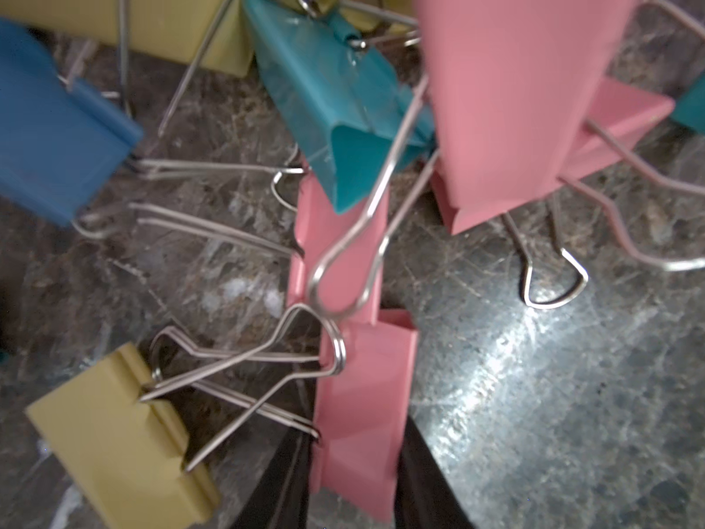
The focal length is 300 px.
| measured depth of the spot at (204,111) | 9 centimeters |
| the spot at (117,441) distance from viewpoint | 8 centimeters |
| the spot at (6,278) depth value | 9 centimeters |
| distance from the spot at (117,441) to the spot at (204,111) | 9 centimeters |
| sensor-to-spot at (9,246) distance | 9 centimeters |
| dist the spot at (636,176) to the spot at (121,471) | 17 centimeters |
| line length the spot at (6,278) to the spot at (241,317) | 7 centimeters |
